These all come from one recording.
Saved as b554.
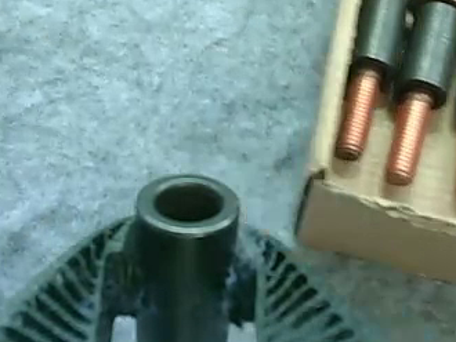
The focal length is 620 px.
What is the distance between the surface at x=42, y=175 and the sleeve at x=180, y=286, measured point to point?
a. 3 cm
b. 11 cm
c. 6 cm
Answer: b.
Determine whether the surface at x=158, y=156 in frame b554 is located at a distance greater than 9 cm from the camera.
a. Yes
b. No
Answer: a.
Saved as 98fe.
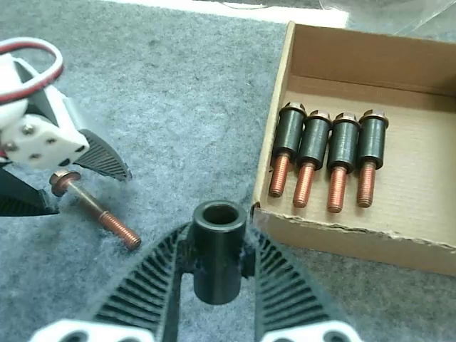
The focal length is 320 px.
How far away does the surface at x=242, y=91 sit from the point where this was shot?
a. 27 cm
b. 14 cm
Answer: a.
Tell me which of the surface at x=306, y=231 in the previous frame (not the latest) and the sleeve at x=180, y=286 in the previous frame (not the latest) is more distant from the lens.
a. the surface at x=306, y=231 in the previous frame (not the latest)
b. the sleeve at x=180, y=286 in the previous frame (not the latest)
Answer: a.
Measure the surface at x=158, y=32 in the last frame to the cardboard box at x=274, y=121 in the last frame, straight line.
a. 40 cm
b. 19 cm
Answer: b.
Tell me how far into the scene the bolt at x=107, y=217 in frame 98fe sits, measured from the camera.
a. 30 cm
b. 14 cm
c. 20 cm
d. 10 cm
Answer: c.
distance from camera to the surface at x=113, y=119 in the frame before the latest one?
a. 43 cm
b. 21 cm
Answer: b.
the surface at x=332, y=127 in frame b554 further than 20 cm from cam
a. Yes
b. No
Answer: b.
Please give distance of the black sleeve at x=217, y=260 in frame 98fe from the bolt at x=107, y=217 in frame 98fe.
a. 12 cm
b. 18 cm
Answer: a.
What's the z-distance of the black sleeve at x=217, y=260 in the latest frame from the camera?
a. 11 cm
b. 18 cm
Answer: a.
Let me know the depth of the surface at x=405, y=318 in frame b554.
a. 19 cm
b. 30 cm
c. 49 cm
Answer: a.
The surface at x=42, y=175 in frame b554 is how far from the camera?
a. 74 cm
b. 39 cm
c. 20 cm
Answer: c.
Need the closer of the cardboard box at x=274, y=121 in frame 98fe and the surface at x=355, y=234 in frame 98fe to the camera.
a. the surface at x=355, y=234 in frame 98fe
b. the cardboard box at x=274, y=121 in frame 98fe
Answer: a.
